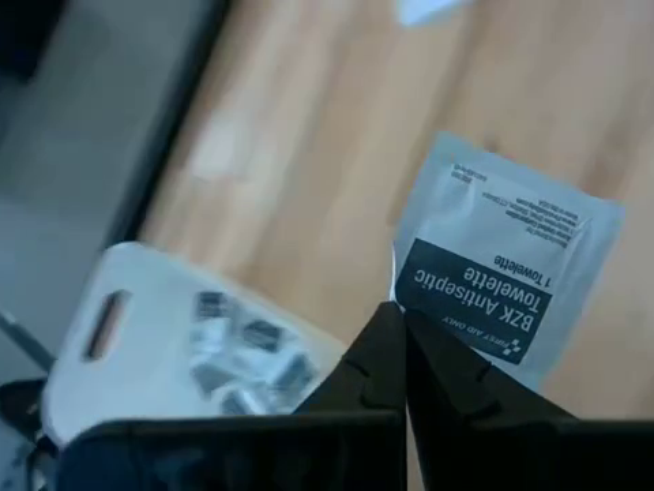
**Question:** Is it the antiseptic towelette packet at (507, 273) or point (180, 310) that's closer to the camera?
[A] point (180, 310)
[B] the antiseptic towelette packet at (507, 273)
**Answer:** [B] the antiseptic towelette packet at (507, 273)

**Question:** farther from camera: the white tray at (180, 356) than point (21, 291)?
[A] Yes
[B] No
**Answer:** [B] No

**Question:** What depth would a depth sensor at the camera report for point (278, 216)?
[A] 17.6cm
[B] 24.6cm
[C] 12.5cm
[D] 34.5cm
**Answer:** [D] 34.5cm

